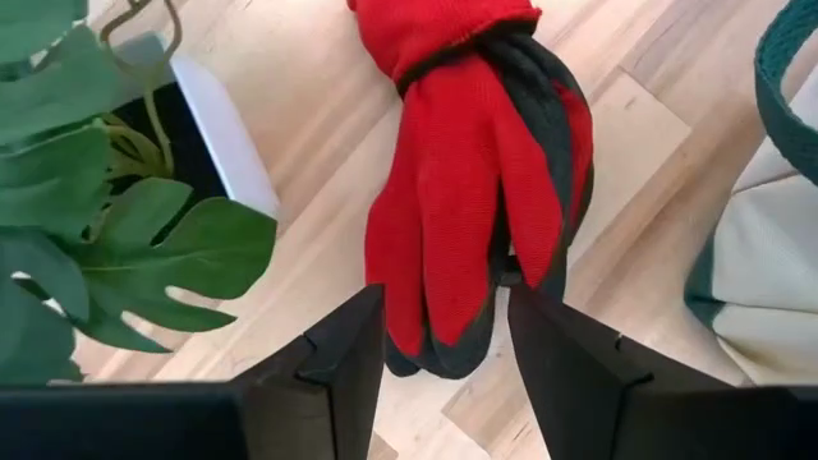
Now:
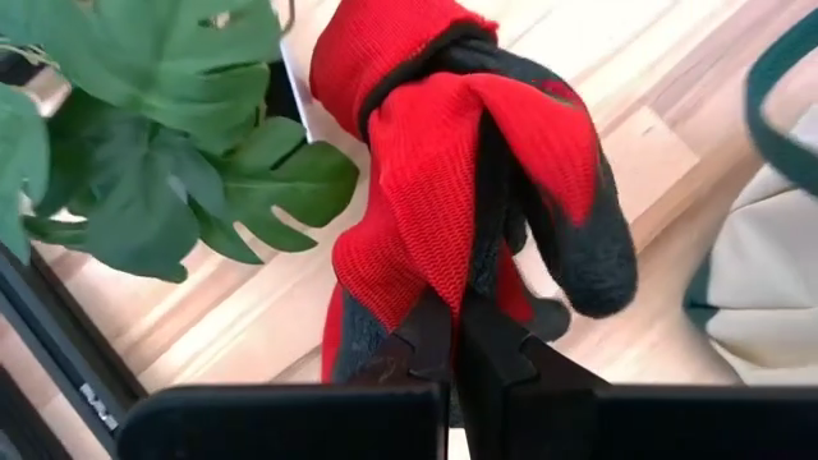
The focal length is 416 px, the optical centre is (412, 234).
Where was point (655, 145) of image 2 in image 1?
[639, 118]
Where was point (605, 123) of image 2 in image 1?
hidden
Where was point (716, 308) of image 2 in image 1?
[722, 303]
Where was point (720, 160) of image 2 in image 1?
[714, 128]
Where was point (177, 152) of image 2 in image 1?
[6, 251]
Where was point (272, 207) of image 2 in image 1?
[167, 288]
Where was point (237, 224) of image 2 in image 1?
[125, 313]
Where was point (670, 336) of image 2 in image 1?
[673, 333]
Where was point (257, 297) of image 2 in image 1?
[215, 340]
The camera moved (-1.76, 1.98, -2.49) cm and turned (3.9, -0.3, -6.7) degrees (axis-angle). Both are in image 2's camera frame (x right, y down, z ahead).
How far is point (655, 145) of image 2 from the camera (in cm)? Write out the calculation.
Same point in image 1: (639, 118)
Lens distortion: small
Without the rotation = (639, 118) rotated by (-3.9, 0.3, 6.7) degrees = (649, 175)
Parallax in y = 175 − 145 = 30 px
Pixels from centre = 175 − 234 = -59 px
Depth = (focal length × move down − pixels from centre × move ahead) / parallax = (416 × 1.98 − (-59) × (-2.49)) / 30 = (823.68 − 146.91) / 30 = 676.77 / 30 = 22.6 cm
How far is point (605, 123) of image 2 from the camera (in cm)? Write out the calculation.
Same point in image 1: hidden, so can't triangulate
Depth ≈ 21.8 cm
